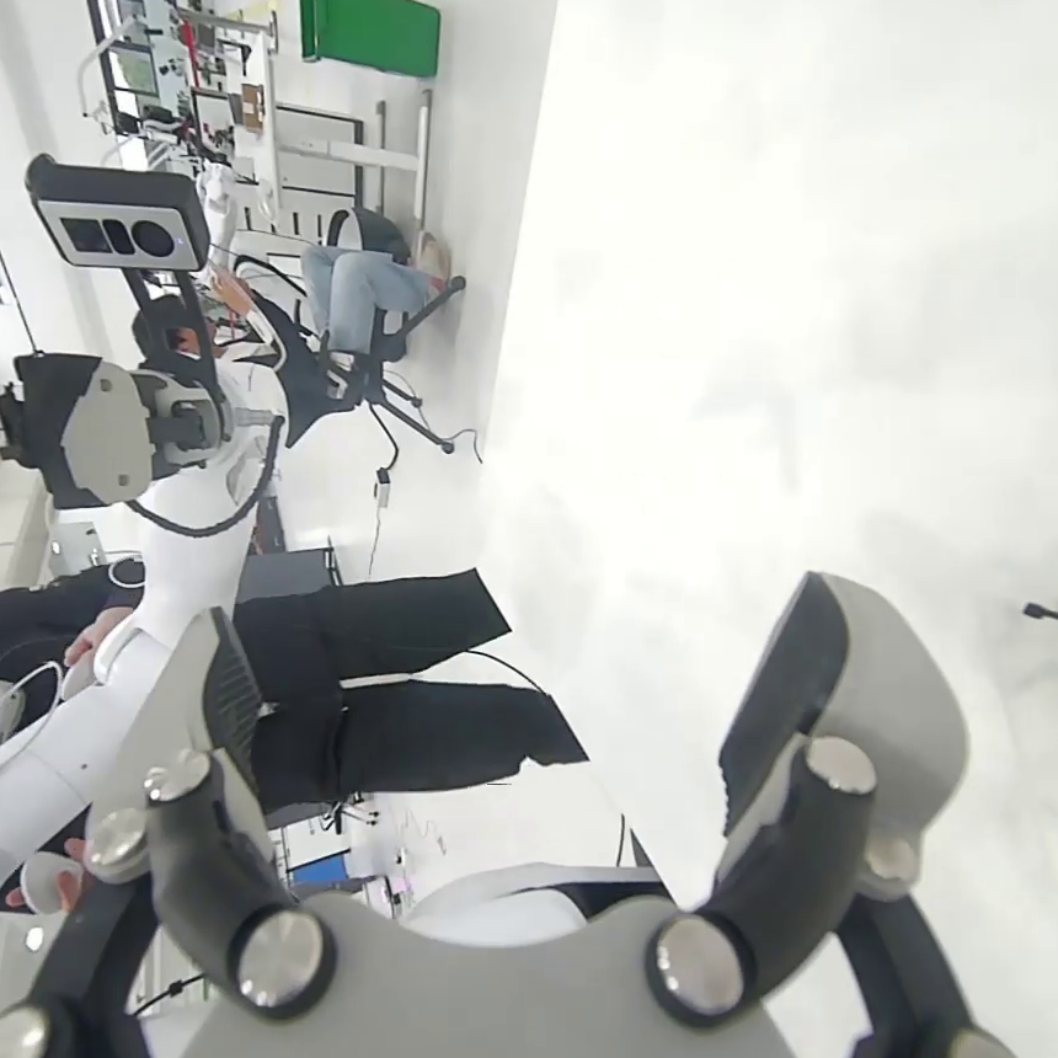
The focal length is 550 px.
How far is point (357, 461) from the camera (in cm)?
413.4
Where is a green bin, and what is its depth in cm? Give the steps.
Location: (352, 20)
Edge pixels: (300, 11), (439, 31)
Apparent span = √((439 - 300)² + (31 - 11)²) = 140 px
True span ≈ 48.2 cm
Distance from the camera = focal length × true span / apparent span = 550 × 48.2 / 140 = 189.4 cm
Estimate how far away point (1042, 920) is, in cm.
20.1
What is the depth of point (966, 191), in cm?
19.5
